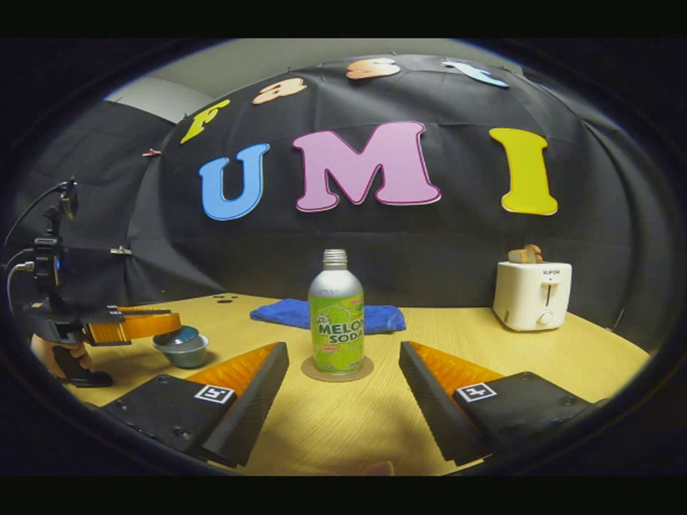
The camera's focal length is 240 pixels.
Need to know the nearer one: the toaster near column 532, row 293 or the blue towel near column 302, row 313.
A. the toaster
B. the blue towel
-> A
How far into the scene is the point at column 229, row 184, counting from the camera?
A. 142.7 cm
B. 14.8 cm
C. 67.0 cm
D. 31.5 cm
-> C
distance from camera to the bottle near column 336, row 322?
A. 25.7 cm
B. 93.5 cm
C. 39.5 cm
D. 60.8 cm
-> A
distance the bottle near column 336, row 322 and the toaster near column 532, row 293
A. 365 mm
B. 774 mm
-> A
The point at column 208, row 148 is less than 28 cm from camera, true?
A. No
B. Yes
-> A
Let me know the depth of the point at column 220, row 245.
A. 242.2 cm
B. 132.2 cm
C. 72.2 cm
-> C
